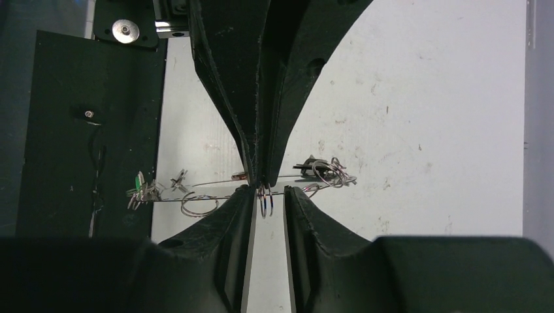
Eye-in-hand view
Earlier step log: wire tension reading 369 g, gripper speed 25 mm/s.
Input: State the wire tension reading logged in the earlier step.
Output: 369 g
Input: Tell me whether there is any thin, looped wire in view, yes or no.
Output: Yes, there is.
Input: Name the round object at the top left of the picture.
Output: A silver metal disc
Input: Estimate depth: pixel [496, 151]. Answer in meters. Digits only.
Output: 0.558
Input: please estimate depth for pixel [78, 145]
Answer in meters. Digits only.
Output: 0.318
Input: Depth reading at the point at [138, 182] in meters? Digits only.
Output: 0.339
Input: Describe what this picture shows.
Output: Black gripper fingers and a dark tapered tool meet at a thin wire strung across a white surface, with tangled wire loops at its sides and a dark panel on the left.
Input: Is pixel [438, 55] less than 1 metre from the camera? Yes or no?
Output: yes
